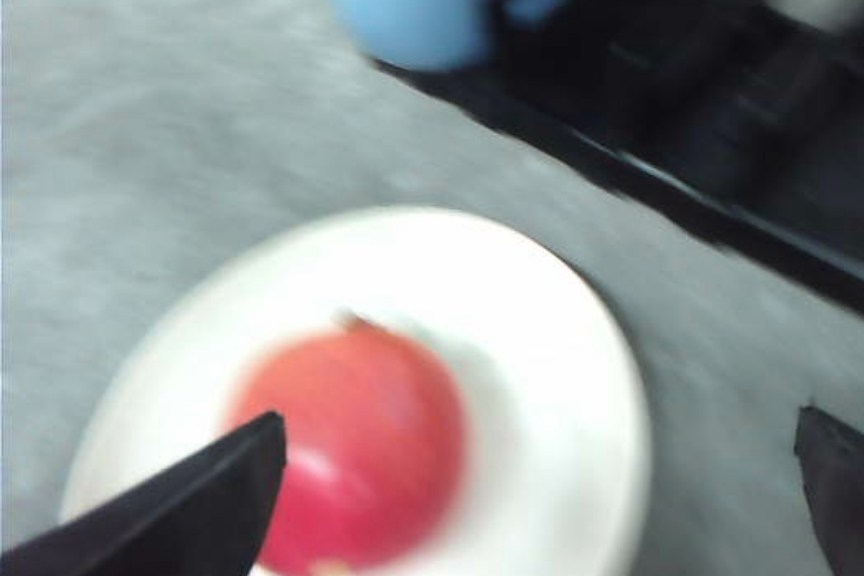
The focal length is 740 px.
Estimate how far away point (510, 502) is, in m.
0.257
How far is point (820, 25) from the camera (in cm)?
35.2
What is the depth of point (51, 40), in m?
0.468
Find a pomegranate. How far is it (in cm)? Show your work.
Pixel: (365, 396)
Opposite edges: (326, 333), (378, 564)
Span in the image = √((378 - 326)² + (564 - 333)²) = 237 px
Physical span ≈ 6.6 cm
Distance = focal length × physical span / span in the image = 740 × 6.6 / 237 = 20.6 cm
